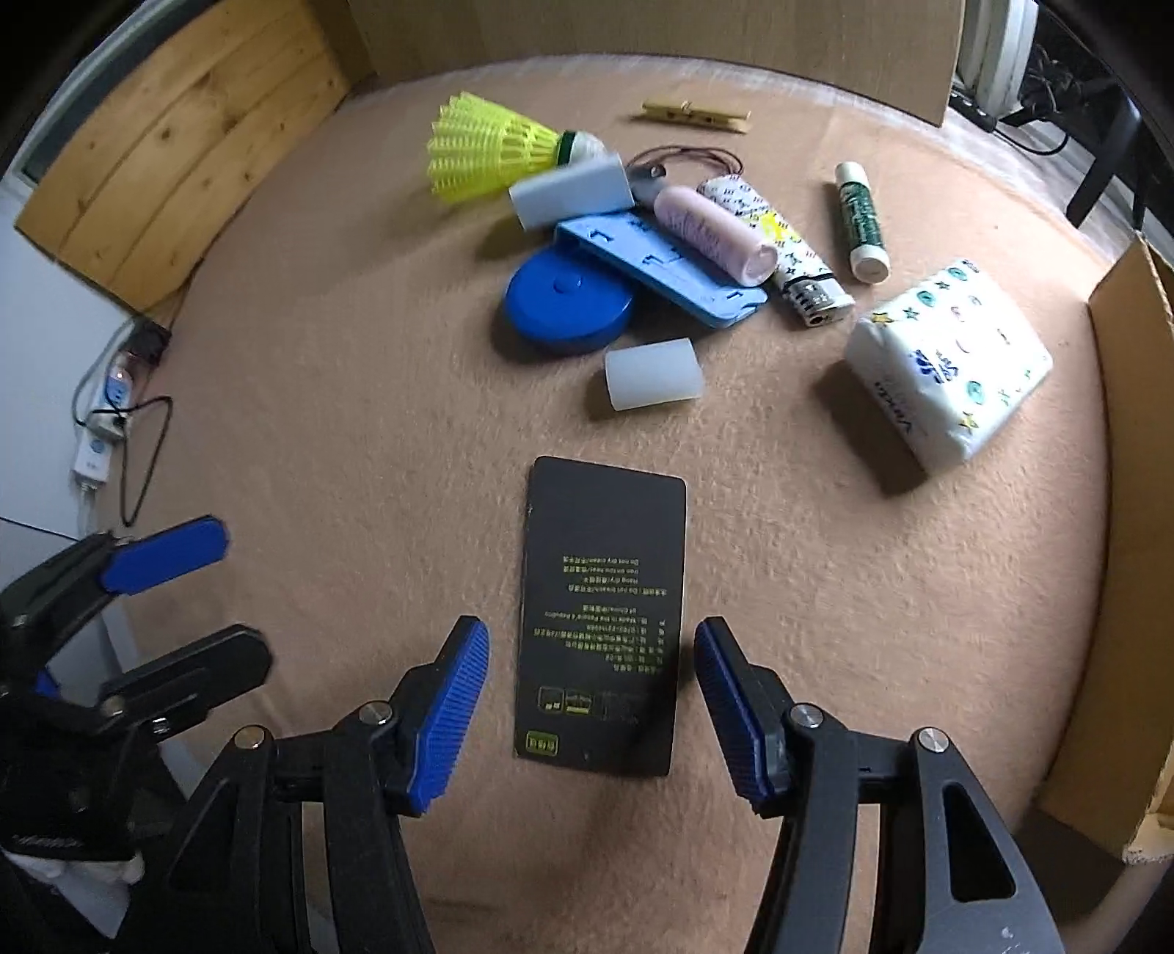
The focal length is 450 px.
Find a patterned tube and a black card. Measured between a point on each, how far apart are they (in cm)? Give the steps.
Patterned tube: at (805, 276), depth: about 13.2 cm
Black card: at (605, 531), depth: about 14.0 cm
Offset across the image: about 11.5 cm
Depth offset = 14.0 - 13.2 = 0.8 cm
Distance = sqrt(offset across the image^2 + depth offset^2) = sqrt(11.5^2 + 0.8^2) = 11.5 cm
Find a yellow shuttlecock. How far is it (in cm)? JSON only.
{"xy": [483, 147], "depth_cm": 15.4}
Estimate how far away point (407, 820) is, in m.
0.132
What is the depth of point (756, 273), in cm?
13.5
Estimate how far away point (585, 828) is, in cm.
11.9
